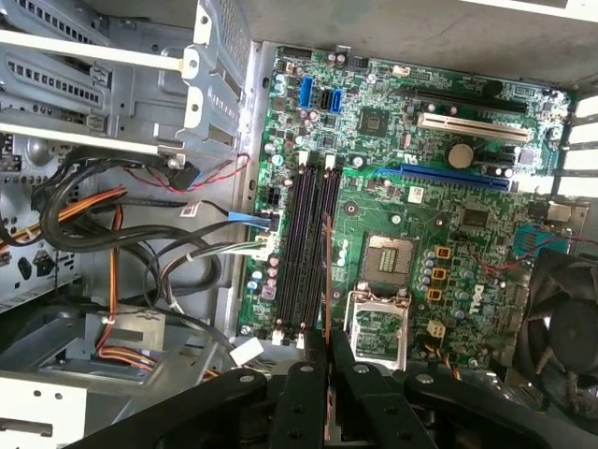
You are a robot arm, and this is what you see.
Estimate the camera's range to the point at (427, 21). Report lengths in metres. 0.223m
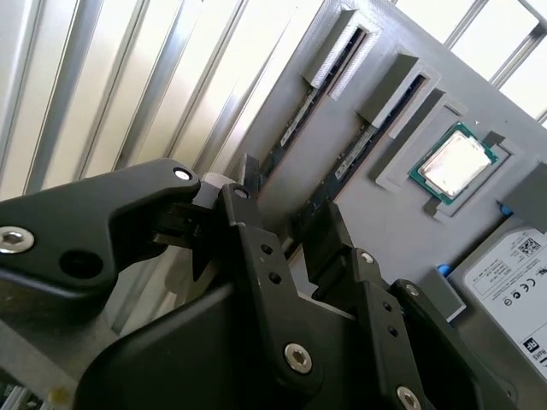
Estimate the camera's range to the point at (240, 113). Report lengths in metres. 0.184m
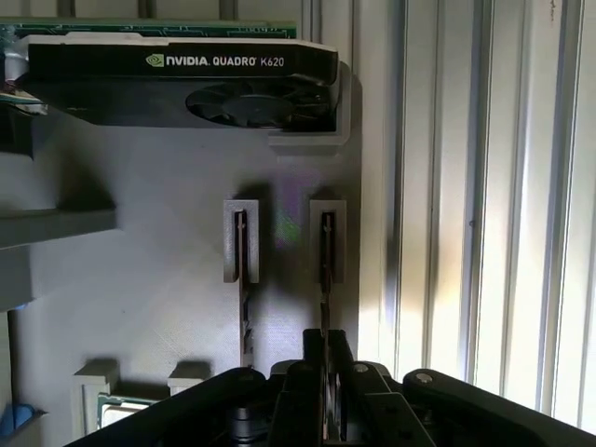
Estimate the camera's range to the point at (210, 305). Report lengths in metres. 0.178m
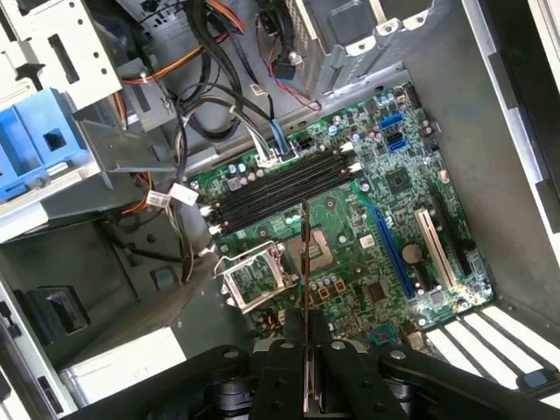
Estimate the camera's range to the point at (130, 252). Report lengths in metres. 0.372m
